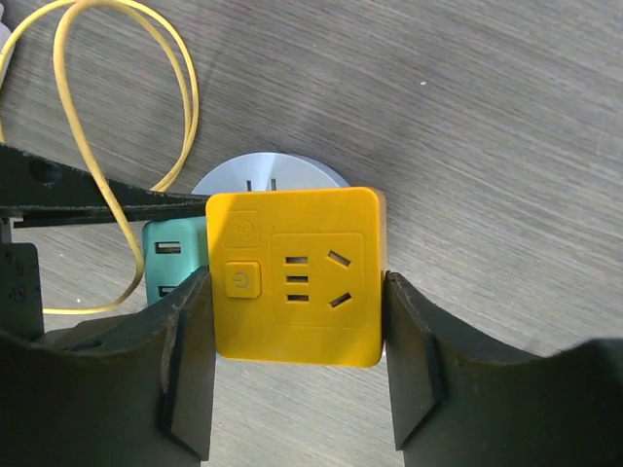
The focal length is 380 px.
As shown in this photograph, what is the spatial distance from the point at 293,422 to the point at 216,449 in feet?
0.665

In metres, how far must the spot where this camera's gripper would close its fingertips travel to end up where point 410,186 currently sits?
0.087

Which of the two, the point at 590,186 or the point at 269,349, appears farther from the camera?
the point at 590,186

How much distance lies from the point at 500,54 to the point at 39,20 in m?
0.249

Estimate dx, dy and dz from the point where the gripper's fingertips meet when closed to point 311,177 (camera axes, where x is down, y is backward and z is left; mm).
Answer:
(-44, -30, -2)

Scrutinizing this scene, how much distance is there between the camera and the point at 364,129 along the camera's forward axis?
199 mm

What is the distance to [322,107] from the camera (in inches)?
7.87

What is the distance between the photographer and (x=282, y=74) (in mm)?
199

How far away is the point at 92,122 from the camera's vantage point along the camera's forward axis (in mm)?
224

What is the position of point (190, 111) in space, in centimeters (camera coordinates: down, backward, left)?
(-6.8, -21.1, 6.8)

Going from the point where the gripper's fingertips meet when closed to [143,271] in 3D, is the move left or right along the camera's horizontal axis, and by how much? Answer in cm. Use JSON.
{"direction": "left", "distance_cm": 6.6}

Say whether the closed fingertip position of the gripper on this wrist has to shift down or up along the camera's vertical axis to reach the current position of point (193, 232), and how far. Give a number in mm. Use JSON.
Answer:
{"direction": "up", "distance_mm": 18}

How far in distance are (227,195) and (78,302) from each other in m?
0.196

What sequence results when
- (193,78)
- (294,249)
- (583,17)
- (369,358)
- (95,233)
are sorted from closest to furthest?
(369,358) < (294,249) < (583,17) < (193,78) < (95,233)

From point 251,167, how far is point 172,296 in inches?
3.50

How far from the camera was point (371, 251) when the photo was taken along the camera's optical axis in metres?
0.117

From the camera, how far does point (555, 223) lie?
194 millimetres

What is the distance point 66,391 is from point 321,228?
9.3 centimetres

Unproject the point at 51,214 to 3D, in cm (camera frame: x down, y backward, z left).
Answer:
(-0.6, -11.8, 8.2)

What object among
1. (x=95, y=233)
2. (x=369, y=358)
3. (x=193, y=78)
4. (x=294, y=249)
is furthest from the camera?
(x=95, y=233)

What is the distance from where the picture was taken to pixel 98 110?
22.2 centimetres

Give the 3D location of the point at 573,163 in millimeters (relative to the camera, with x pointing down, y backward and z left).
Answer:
(-34, -186, -129)

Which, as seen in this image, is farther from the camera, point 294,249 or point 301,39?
point 301,39

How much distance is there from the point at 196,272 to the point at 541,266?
0.176m

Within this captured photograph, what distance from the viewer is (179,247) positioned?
0.492ft

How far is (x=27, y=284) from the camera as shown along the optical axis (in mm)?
152

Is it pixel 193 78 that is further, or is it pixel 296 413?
pixel 296 413
